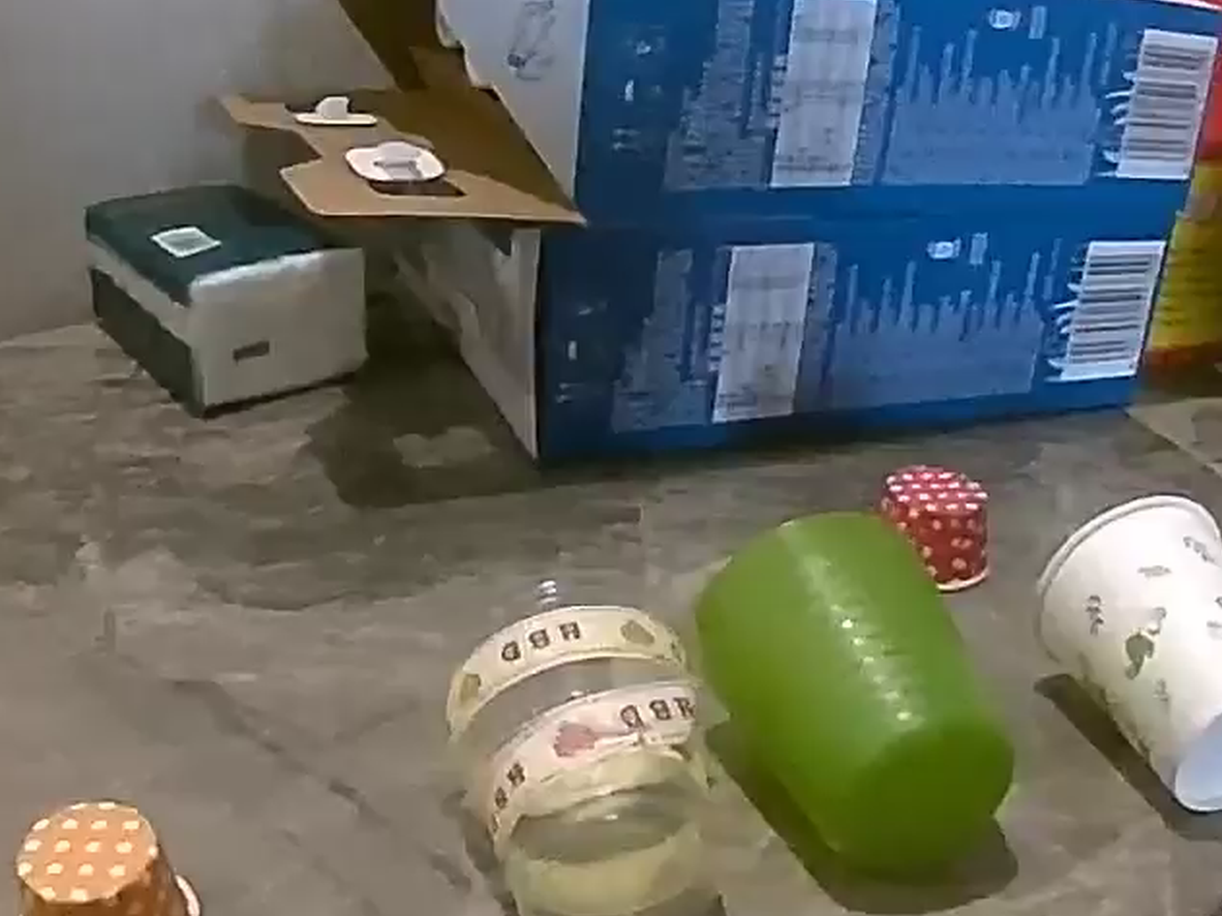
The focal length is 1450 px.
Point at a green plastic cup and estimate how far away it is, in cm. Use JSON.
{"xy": [837, 659], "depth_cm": 37.8}
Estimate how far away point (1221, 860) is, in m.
0.41
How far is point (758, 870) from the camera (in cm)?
38.7
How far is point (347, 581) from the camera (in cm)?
48.5
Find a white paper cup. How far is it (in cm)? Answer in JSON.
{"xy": [1149, 616], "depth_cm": 42.2}
